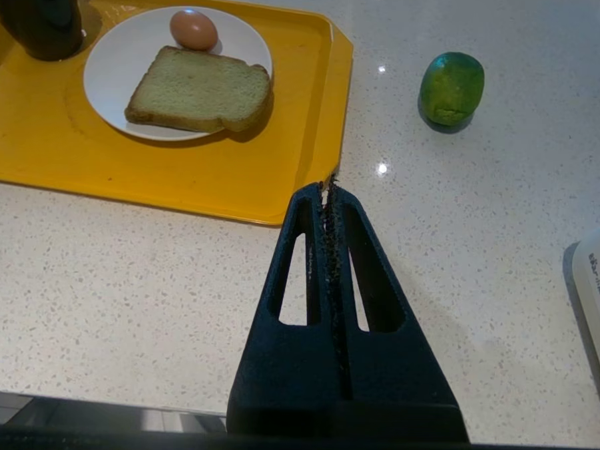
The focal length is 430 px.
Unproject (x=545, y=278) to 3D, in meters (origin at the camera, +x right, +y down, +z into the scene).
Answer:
(0.225, 0.049, 0.402)

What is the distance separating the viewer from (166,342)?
1.133ft

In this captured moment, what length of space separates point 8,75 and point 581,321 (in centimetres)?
63.4

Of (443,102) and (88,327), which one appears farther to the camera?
(443,102)

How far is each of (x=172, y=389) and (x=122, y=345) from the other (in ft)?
0.182

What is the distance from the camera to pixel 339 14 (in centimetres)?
54.5

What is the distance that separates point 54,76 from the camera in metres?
0.463

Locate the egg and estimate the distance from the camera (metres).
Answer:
(193, 28), 0.459 metres

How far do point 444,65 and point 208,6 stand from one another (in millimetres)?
296

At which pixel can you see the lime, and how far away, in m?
[452, 87], 0.426 m

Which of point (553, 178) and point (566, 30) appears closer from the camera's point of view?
point (553, 178)

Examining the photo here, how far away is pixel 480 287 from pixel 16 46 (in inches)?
22.32

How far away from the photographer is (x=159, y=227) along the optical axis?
1.283 feet

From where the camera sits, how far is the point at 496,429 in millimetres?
339

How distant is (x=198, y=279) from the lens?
14.61 inches

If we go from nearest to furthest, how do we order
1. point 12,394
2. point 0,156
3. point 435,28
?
1. point 12,394
2. point 0,156
3. point 435,28

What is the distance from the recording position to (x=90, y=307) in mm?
353

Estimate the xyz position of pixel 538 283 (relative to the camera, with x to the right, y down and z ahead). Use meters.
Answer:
(0.218, 0.053, 0.399)

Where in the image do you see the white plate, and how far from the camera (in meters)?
[116,72], 0.455 meters

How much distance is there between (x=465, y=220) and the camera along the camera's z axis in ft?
1.379

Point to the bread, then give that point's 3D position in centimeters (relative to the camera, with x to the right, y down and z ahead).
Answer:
(198, 90), at (-10.5, -13.7, 42.9)
